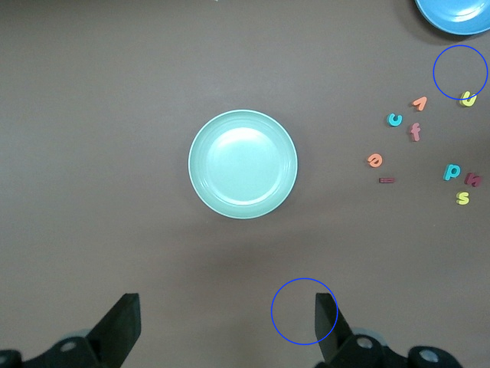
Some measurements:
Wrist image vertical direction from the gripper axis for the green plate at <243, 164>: up
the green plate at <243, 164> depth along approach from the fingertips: 0.401 meters
